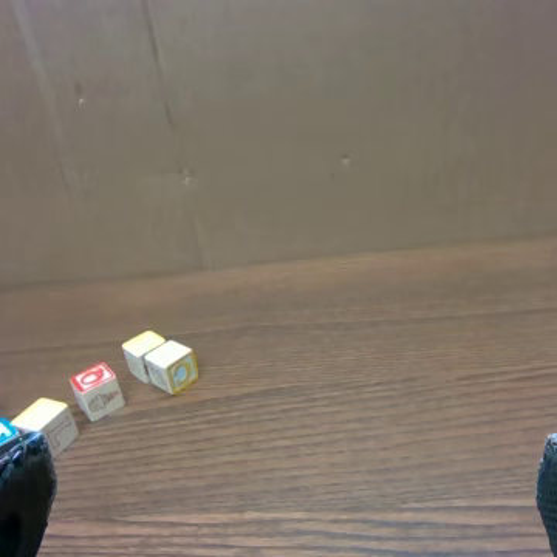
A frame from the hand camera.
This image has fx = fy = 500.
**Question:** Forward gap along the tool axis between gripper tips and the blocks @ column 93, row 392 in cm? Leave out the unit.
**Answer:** 25.0

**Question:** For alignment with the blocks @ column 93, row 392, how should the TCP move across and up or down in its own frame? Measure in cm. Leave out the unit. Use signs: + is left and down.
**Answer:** [15.9, 17.6]

